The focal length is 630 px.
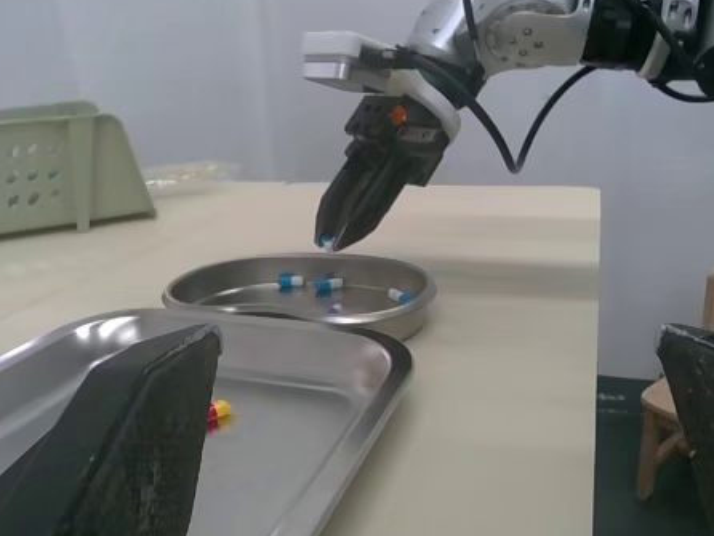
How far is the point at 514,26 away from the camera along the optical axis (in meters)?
0.394

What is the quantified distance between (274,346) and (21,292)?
0.261 m

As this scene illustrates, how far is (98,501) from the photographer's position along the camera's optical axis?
6.1 centimetres

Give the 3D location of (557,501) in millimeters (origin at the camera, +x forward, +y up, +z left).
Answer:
(227, -86, -74)

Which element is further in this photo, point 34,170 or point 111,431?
point 34,170

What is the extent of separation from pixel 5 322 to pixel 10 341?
3.7 centimetres

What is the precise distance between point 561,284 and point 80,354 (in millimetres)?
309

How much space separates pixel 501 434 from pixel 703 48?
0.262 m

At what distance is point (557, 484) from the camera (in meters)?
0.236

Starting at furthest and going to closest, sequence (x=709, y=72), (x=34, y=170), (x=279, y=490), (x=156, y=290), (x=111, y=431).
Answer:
(x=34, y=170), (x=156, y=290), (x=709, y=72), (x=279, y=490), (x=111, y=431)

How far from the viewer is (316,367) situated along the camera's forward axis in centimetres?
32.1

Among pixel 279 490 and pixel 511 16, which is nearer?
pixel 279 490

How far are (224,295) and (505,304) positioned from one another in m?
0.190

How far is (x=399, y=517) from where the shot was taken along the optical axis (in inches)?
8.82

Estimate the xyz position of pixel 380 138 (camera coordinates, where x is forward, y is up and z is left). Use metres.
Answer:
(0.397, 0.081, -0.015)

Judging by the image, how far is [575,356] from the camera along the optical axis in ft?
1.091

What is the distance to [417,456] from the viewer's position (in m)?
0.257

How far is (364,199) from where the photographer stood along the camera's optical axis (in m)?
0.408

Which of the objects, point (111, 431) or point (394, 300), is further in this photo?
point (394, 300)

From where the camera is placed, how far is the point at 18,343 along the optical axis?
394mm

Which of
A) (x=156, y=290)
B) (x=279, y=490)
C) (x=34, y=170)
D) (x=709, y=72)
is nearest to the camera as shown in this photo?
(x=279, y=490)

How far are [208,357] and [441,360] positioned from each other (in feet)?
0.810

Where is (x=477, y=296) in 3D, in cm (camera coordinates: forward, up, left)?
(42.2, -1.9, -8.2)
